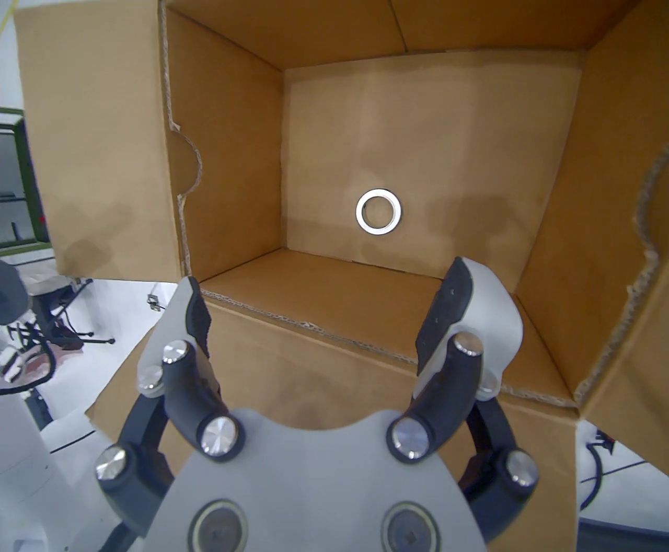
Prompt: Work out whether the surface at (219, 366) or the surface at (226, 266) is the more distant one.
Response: the surface at (226, 266)

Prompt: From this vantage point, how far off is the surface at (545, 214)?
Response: 21.4 centimeters

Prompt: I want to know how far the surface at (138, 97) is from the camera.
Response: 18.0 centimeters

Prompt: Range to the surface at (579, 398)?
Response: 12.1 centimeters

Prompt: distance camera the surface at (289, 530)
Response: 4.5 centimeters

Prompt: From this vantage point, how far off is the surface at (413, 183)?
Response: 26.1 centimeters

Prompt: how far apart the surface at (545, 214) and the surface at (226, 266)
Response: 32.1 centimeters

